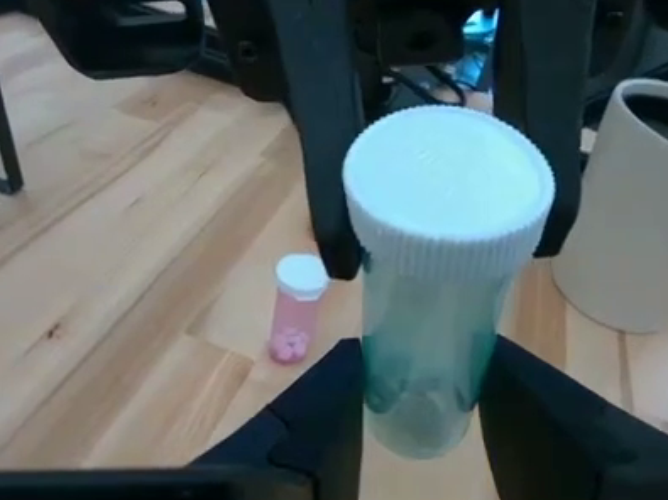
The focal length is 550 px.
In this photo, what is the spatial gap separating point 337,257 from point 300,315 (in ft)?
0.606

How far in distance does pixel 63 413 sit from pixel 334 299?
6.33 inches

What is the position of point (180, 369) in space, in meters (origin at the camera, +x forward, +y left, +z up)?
(0.290, 0.080, -0.063)

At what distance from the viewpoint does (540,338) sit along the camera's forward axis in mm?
355

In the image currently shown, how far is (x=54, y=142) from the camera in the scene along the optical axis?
0.422 meters

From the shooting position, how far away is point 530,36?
0.089 metres

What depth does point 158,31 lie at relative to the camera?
146 millimetres

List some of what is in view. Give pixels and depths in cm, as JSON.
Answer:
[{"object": "small pink bottle", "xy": [298, 303], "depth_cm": 27.1}]

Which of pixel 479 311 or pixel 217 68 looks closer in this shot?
pixel 479 311

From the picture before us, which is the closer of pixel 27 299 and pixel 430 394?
pixel 430 394

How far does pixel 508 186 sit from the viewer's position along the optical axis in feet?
0.218

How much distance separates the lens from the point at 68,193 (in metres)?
0.381

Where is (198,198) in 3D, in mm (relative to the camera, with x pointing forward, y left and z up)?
(402, 97, 37)

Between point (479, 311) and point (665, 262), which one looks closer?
point (479, 311)

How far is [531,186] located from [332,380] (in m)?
0.041

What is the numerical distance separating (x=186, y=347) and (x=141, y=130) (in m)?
0.228

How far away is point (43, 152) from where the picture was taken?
41.0 centimetres

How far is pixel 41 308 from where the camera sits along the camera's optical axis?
304 mm
